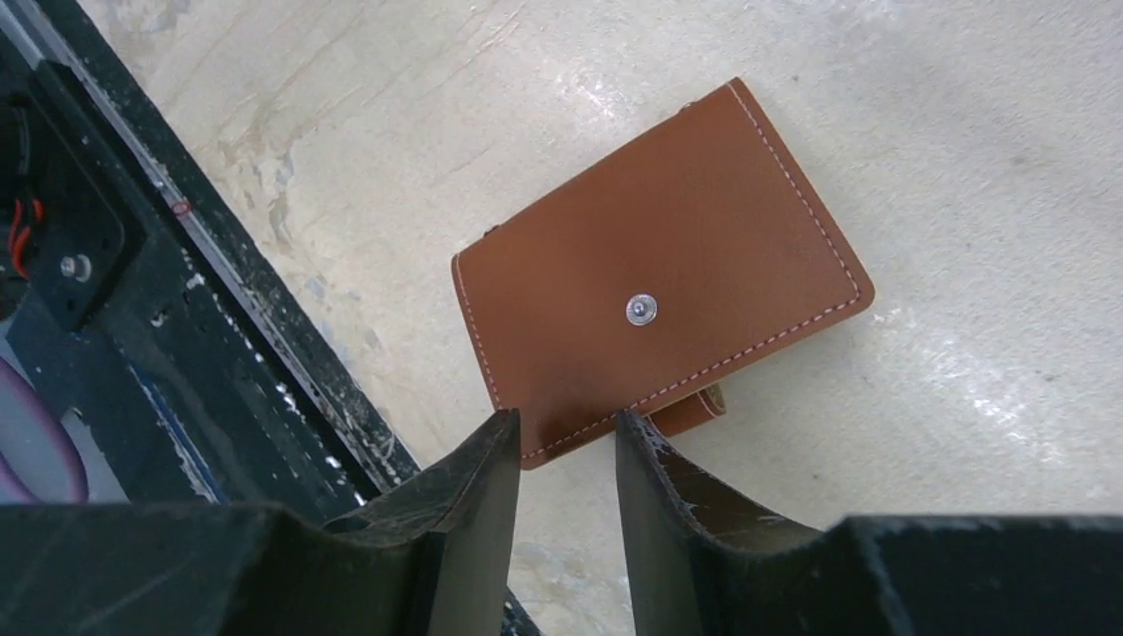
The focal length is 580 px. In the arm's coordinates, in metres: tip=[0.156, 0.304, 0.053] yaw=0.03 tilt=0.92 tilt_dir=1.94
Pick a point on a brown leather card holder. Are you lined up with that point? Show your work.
Brown leather card holder: pixel (676, 265)
Going straight down, the gripper lands at: (567, 426)
Error right in the image: about 0.026 m
Error up in the image: about 0.041 m
Image right, in the arm's axes = (cos(yaw), sin(yaw)) = (cos(0.03), sin(0.03)) = (1.000, 0.030)
Image up, in the arm's axes = (-sin(yaw), cos(yaw)) = (-0.030, 1.000)
Move = error right * image right + error up * image up = 0.026 * (1.000, 0.030) + 0.041 * (-0.030, 1.000) = (0.025, 0.042) m
New position = tip + move = (0.156, 0.304) + (0.025, 0.042) = (0.181, 0.346) m
Length of the move = sqrt(0.025^2 + 0.042^2) = 0.049 m
Lined up (within 0.02 m)? 0.049 >= 0.02, so no
